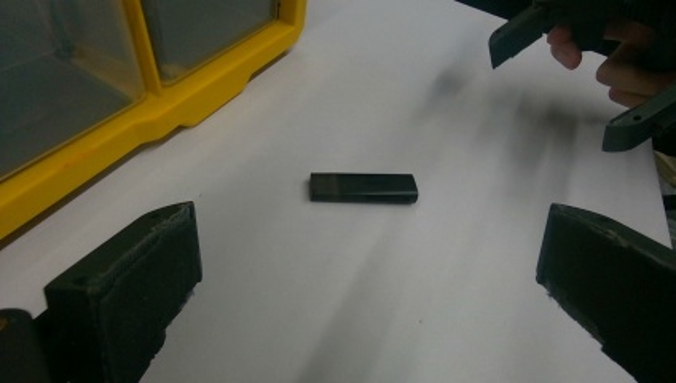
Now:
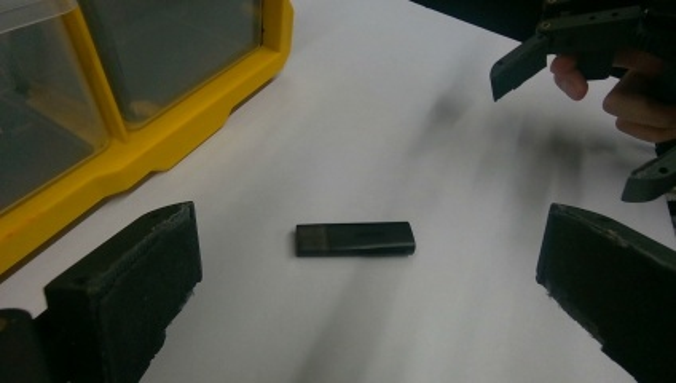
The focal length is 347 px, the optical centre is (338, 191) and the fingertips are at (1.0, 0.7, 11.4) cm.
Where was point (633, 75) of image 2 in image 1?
[625, 48]
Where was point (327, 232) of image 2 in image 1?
[338, 180]
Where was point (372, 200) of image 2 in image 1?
[378, 156]
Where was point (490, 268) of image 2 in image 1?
[486, 220]
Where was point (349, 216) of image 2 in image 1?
[358, 170]
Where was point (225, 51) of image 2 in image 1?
[245, 22]
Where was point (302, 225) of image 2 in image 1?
[315, 174]
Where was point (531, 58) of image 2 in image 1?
[528, 27]
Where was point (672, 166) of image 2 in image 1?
[644, 114]
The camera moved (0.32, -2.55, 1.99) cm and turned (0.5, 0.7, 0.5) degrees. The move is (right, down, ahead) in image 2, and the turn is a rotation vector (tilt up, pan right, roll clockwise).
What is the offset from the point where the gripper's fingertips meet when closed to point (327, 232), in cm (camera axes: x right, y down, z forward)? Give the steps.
Same point in image 1: (338, 180)
Lens distortion: small
Without the rotation = (338, 180) rotated by (-0.5, -0.7, -0.5) degrees = (334, 183)
Shift in y = 183 - 232 = -49 px
Pixels from centre = 183 - 191 = -8 px
Depth = (focal length * move down - pixels from centre * move ahead) / shift = (347 * (-2.55) - (-8) * 1.99) / (-49) = (-884.85 - (-15.92)) / (-49) = -868.93 / (-49) = 17.7 cm
Right of the camera = (x - centre x) * depth / focal length = (327 - 338) * 17.7 / 347 = -0.6 cm
Down from the camera = (y - centre y) * depth / focal length = (232 - 191) * 17.7 / 347 = 2.1 cm
From the fingertips = (right, down, depth) - fingertips = (-0.6, 2.1, 17.7) - (1.0, 0.7, 11.4) = (-1.6, 1.4, 6.3) cm
Would closing now pinch that exact spot? no
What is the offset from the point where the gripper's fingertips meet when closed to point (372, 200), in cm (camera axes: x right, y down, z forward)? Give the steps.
Same point in image 1: (378, 156)
Lens distortion: small
Without the rotation = (378, 156) rotated by (-0.5, -0.7, -0.5) degrees = (373, 159)
Shift in y = 159 - 200 = -41 px
Pixels from centre = 159 - 191 = -32 px
Depth = (focal length * move down - pixels from centre * move ahead) / shift = (347 * (-2.55) - (-32) * 1.99) / (-41) = (-884.85 - (-63.68)) / (-41) = -821.17 / (-41) = 20.0 cm
Right of the camera = (x - centre x) * depth / focal length = (372 - 338) * 20.0 / 347 = 2.0 cm
Down from the camera = (y - centre y) * depth / focal length = (200 - 191) * 20.0 / 347 = 0.5 cm
From the fingertips = (right, down, depth) - fingertips = (2.0, 0.5, 20.0) - (1.0, 0.7, 11.4) = (1.0, -0.2, 8.6) cm
Would closing now pinch that exact spot? no
